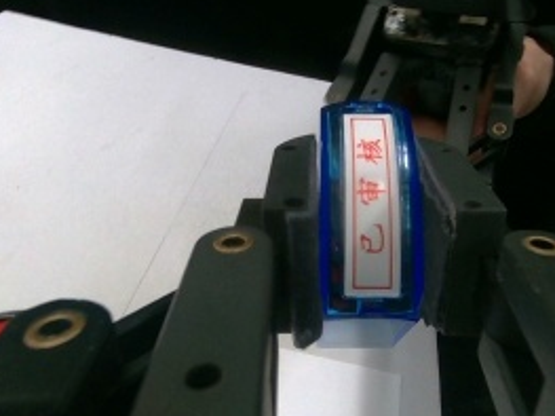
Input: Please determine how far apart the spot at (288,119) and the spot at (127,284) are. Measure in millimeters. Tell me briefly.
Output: Going straight from the spot at (288,119) to the spot at (127,284) covers 241 mm.
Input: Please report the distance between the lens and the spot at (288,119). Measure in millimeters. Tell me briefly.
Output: The spot at (288,119) lies at roughly 470 mm from the camera.
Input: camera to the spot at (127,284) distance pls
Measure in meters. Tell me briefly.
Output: Measured from the camera, the spot at (127,284) is 0.306 m away.
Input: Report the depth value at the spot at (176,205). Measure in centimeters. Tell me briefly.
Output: The range from the camera to the spot at (176,205) is 36.3 cm.
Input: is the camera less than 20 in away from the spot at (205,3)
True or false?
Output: false
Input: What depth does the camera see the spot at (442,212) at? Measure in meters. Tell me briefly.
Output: The spot at (442,212) has a depth from the camera of 0.086 m.
